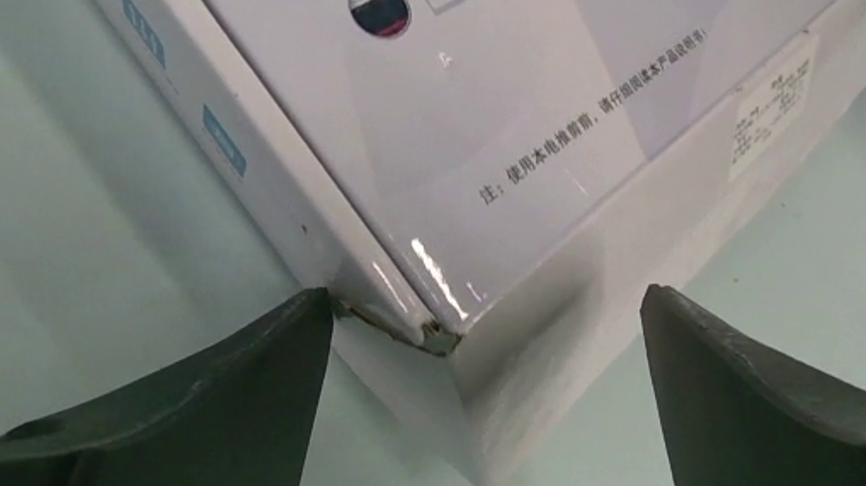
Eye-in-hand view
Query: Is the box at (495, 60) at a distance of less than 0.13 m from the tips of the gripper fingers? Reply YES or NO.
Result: YES
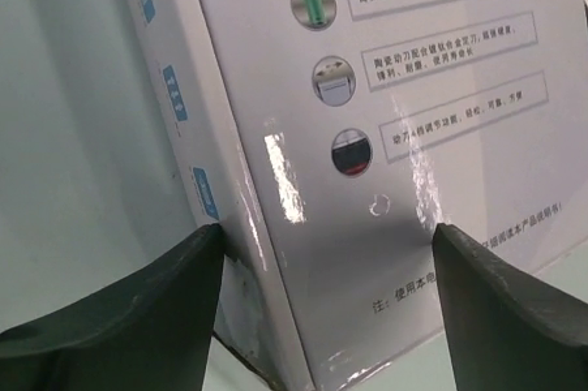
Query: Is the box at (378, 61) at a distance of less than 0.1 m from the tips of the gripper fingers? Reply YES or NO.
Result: YES
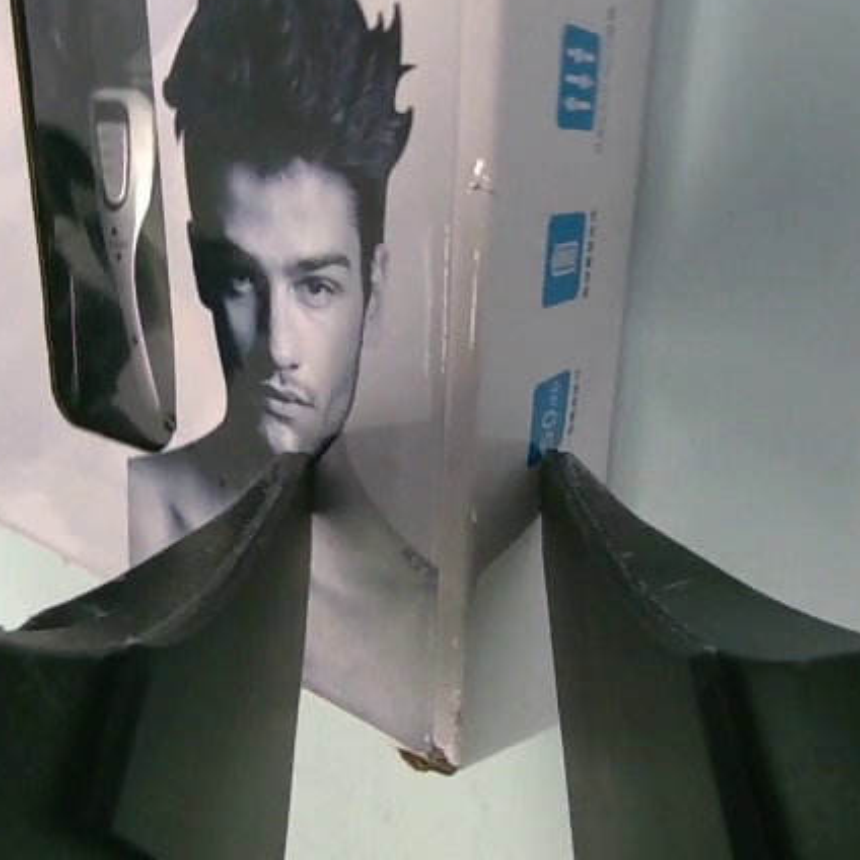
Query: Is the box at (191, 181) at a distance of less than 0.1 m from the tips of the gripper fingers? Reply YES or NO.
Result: YES
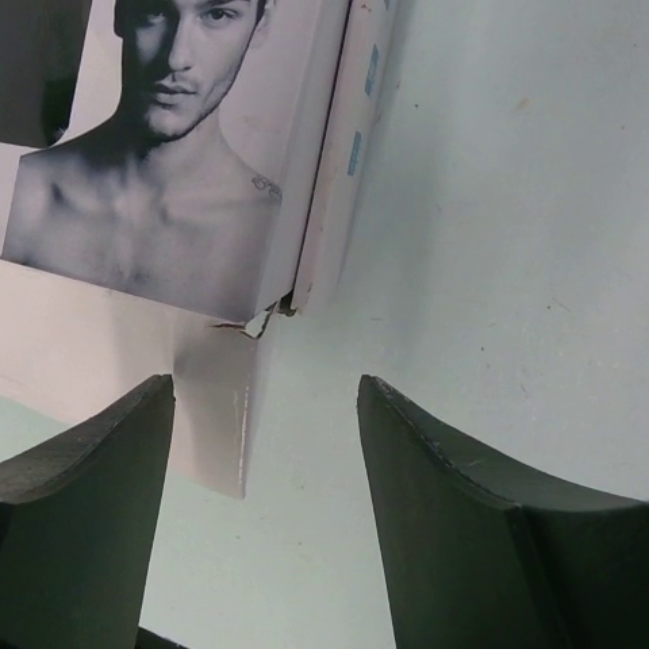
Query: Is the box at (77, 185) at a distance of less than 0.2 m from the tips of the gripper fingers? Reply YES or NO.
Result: YES
